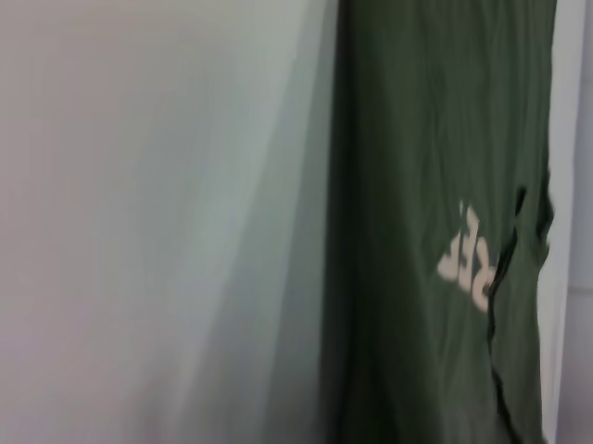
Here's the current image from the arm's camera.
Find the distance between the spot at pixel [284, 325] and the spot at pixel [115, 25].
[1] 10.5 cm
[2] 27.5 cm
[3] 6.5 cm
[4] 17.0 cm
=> [1]
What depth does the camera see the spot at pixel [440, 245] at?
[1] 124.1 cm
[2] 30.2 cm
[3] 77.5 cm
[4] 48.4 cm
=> [2]
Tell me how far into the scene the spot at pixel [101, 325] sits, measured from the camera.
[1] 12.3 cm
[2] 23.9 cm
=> [1]
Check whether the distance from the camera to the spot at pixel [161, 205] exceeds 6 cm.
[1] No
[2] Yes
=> [2]
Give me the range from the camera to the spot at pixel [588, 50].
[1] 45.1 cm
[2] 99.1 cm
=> [2]
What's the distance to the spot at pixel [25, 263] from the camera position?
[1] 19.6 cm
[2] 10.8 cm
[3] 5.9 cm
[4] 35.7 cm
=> [2]
